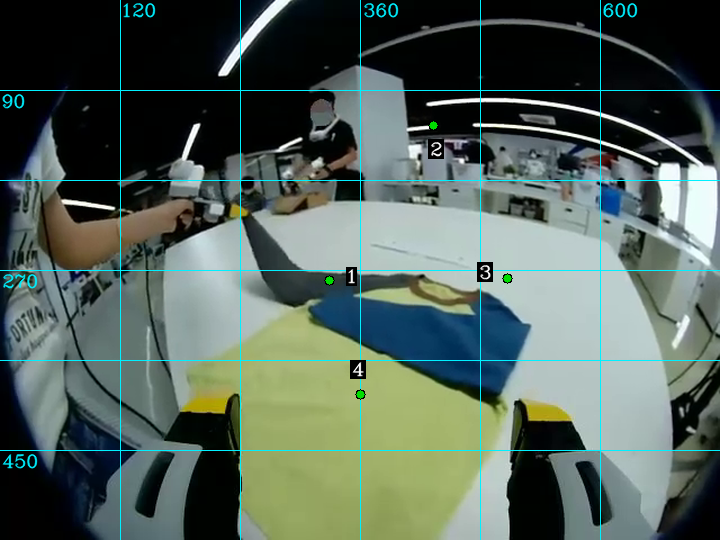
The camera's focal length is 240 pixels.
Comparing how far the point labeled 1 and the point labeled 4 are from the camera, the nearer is the point labeled 4.
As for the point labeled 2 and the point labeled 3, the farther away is the point labeled 2.
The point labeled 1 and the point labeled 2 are 240.8in apart.
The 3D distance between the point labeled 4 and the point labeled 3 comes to 14.5in.
